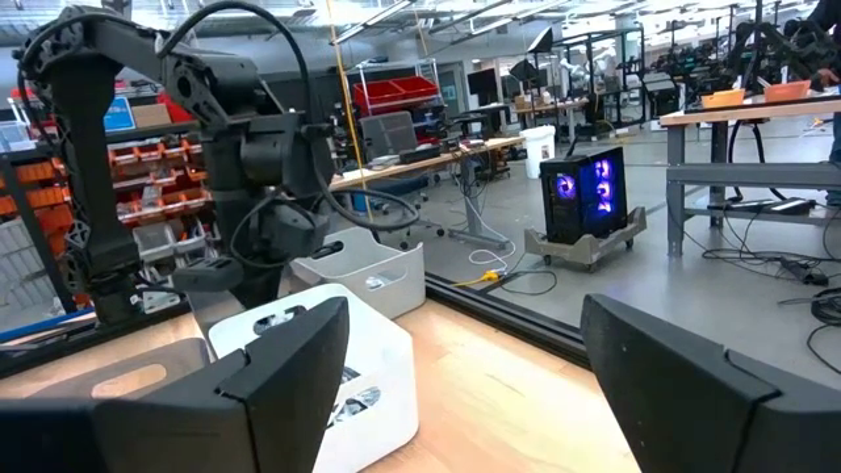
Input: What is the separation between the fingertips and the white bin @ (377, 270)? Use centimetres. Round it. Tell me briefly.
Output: Roughly 40 cm.
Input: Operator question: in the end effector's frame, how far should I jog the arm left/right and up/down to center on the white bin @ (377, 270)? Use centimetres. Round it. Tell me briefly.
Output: Move 6 cm to the left and 16 cm down.
